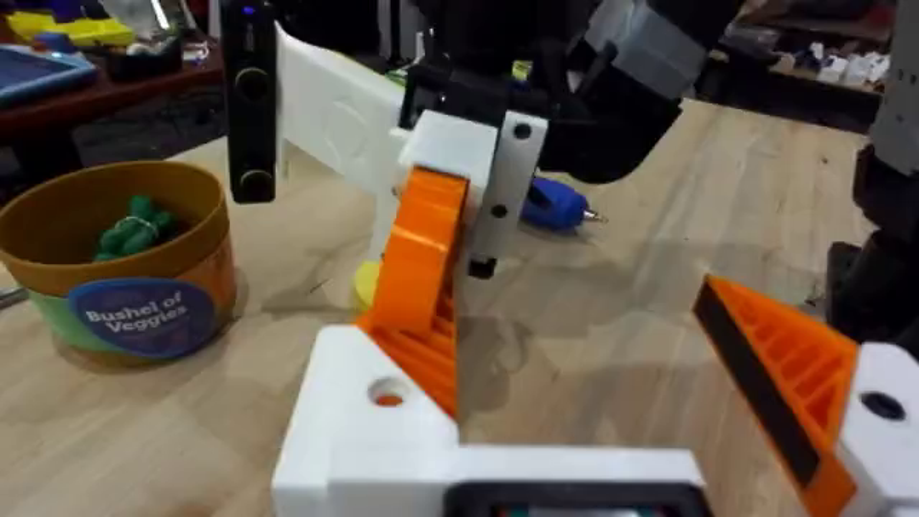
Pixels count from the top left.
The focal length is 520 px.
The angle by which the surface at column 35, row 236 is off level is 80 deg.
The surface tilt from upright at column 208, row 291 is 7 deg.
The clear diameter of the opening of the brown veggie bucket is 14 centimetres.
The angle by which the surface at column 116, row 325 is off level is 82 deg.
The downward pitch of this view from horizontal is 36 deg.
